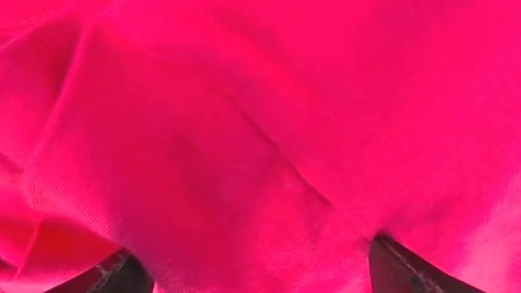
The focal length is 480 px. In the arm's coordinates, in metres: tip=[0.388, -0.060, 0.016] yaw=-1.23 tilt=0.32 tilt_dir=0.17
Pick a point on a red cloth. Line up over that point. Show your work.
Red cloth: pixel (232, 85)
Where the gripper would land: (267, 244)
Offset right in the image: about -0.008 m
Offset up in the image: about 0.052 m
Image right, in the arm's axes = (cos(yaw), sin(yaw)) = (cos(-1.23), sin(-1.23)) = (0.334, -0.942)
Image up, in the arm's axes = (-sin(yaw), cos(yaw)) = (0.942, 0.334)
Move = offset right * image right + offset up * image up = -0.008 * (0.334, -0.942) + 0.052 * (0.942, 0.334) = (0.046, 0.025) m
New position = tip + move = (0.388, -0.060) + (0.046, 0.025) = (0.434, -0.035) m
Distance to move = sqrt(0.046^2 + 0.025^2) = 0.052 m
Lined up before the move (within 0.02 m)? 0.052 >= 0.02, so no
